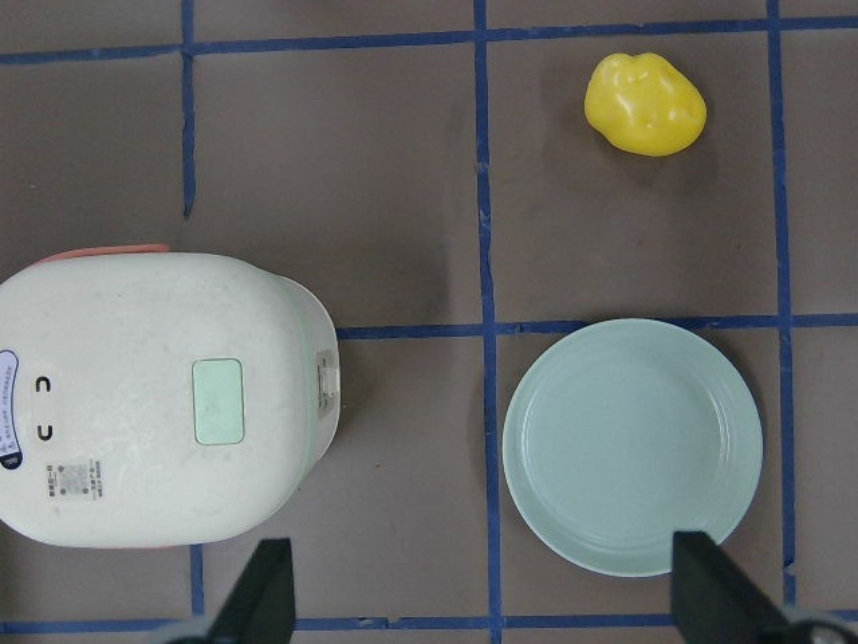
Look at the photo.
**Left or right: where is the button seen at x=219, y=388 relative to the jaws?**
left

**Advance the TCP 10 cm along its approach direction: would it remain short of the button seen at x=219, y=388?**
yes

